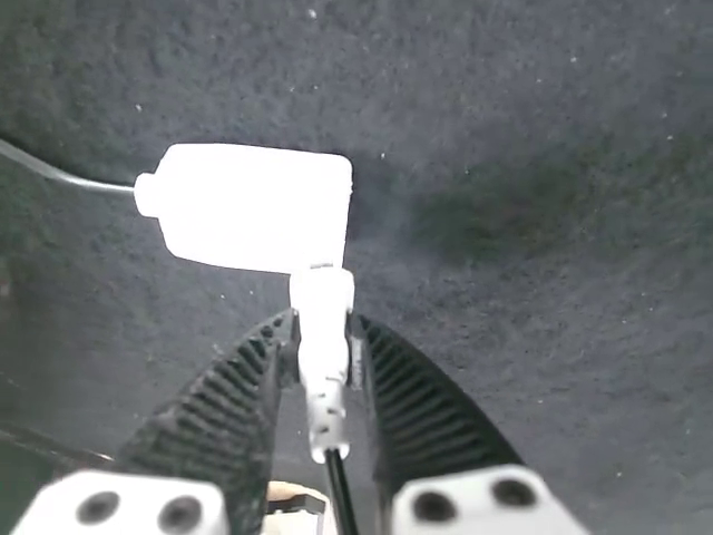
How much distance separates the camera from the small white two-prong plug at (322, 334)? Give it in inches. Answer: 4.9
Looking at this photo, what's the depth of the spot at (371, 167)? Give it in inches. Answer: 5.4
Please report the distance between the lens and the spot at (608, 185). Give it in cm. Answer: 13.2
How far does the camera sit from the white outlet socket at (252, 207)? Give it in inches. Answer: 5.2
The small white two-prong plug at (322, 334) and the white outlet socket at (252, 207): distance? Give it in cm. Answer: 3.8
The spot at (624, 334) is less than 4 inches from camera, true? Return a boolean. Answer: false
